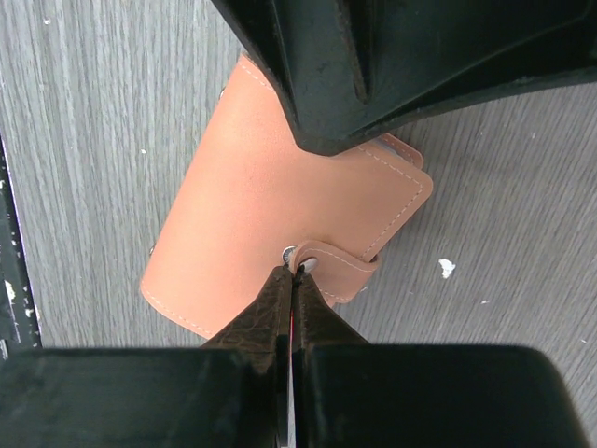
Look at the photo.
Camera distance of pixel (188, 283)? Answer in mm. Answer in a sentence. From where the picture was taken, pixel (188, 283) is about 156 mm away.
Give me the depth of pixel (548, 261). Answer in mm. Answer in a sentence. The distance from the camera to pixel (548, 261) is 173 mm.
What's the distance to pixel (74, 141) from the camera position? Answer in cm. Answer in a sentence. The z-distance from the camera to pixel (74, 141) is 16.0 cm.
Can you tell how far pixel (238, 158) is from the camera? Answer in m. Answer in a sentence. The distance between the lens and pixel (238, 158) is 0.134 m.
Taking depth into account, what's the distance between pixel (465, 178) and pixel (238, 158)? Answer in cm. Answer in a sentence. distance from pixel (465, 178) to pixel (238, 158) is roughly 8.9 cm
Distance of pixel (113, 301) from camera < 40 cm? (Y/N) Y
